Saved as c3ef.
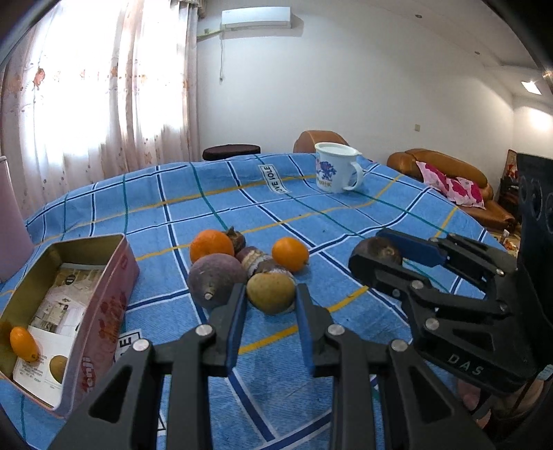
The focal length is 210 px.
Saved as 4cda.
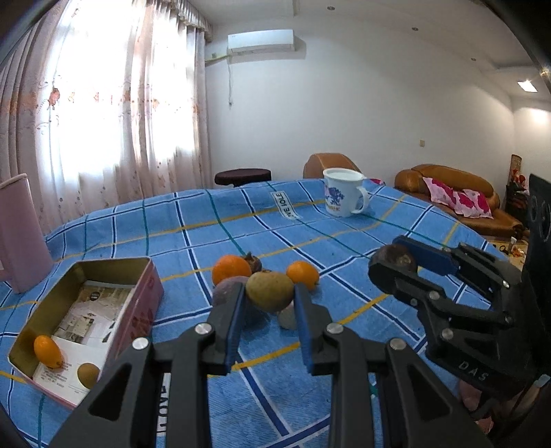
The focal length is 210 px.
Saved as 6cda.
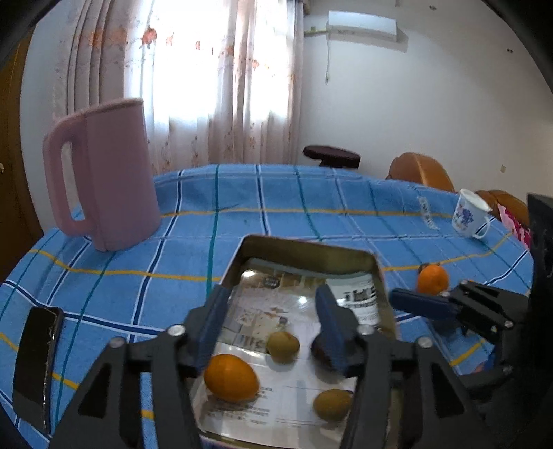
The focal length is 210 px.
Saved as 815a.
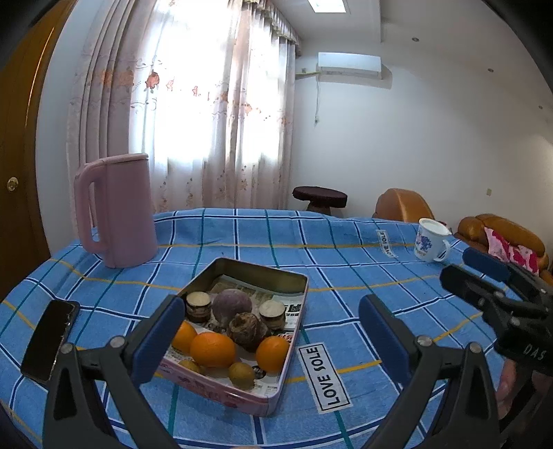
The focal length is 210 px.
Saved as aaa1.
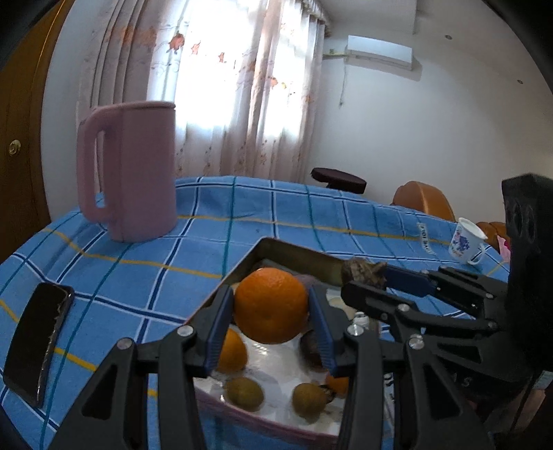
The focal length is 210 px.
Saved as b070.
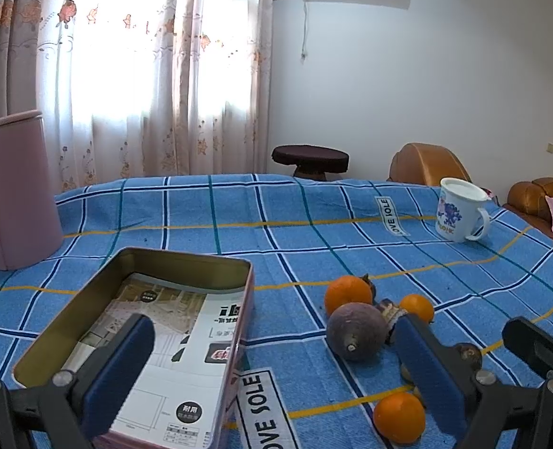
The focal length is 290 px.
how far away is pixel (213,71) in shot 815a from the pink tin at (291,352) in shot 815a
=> 156.2 cm.
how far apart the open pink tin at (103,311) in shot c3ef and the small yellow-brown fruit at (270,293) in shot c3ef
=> 14.0 cm.
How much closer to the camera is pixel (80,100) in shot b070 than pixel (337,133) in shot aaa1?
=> 141.8 cm.
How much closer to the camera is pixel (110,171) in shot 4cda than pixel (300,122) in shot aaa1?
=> 101.5 cm.
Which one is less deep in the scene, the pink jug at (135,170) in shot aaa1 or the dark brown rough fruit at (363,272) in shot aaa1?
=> The dark brown rough fruit.
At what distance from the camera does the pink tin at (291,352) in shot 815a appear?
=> 18.2 cm.
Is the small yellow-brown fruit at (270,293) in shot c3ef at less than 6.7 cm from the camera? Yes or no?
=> No.
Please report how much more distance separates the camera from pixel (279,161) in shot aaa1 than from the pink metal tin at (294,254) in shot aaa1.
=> 176.8 cm.
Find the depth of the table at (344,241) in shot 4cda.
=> 34.6 cm.
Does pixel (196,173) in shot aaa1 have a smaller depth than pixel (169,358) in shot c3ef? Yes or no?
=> No.
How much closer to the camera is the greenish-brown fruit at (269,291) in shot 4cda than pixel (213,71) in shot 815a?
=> 95.8 cm.
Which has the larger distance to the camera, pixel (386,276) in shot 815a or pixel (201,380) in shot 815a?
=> Pixel (386,276) in shot 815a.
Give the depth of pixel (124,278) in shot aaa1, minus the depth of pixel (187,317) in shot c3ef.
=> 4.5 cm.
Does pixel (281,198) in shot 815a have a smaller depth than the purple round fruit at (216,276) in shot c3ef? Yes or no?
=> No.
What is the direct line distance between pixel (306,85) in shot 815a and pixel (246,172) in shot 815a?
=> 159.8 cm.
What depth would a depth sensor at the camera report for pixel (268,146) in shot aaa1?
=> 170.3 cm.
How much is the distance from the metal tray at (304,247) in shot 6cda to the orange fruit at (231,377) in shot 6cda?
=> 15.4 cm.
